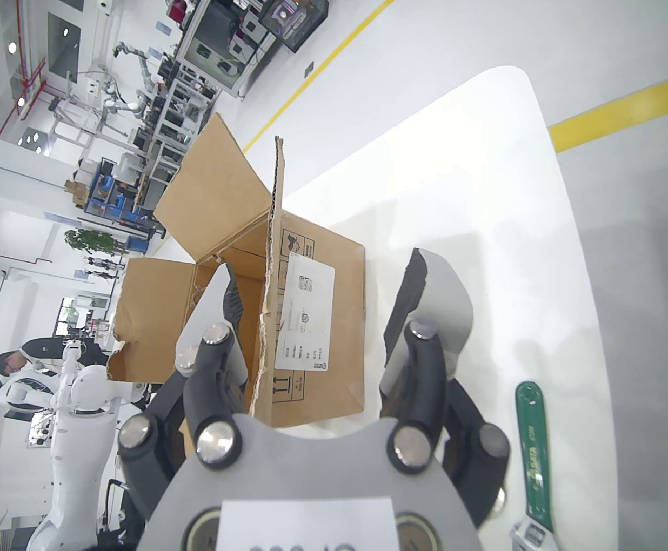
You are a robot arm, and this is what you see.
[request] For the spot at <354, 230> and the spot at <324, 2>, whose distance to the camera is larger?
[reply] spot at <324, 2>
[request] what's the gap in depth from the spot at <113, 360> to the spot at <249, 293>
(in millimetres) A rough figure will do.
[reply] 151
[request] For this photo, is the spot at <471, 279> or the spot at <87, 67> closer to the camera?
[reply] spot at <471, 279>
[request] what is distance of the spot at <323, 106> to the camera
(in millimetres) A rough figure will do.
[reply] 1784
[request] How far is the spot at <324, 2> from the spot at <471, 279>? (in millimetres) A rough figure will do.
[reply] 2955
